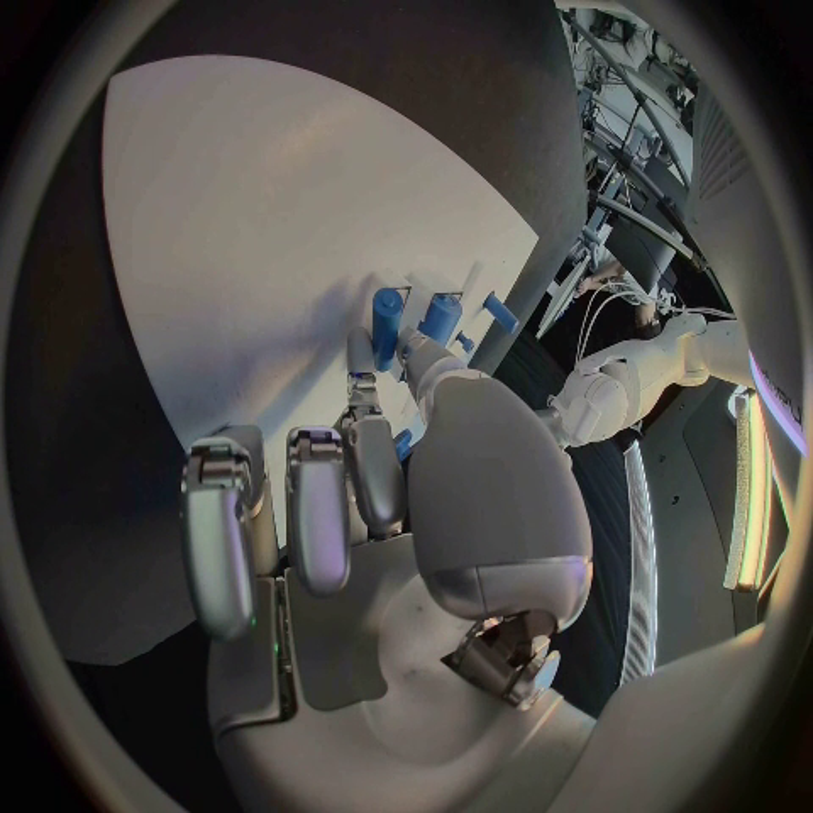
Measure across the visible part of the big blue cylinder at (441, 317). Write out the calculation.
Real size ≈ 2.1 cm
Edges: (426, 310), (455, 324)
Size in pixels = √((455 − 426)² + (324 − 310)²) = 32 px
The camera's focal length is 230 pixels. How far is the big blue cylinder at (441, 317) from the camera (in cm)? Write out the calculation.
Depth = focal length × real size ÷ size in pixels = 230 × 2.1 ÷ 32 = 15.1 cm
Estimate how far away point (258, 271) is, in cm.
7.2
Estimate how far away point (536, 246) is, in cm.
27.7
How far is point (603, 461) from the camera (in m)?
1.734
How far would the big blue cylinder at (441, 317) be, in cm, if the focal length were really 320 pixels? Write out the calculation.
Depth = focal length × real size ÷ size in pixels = 320 × 2.1 ÷ 32 = 21.0 cm
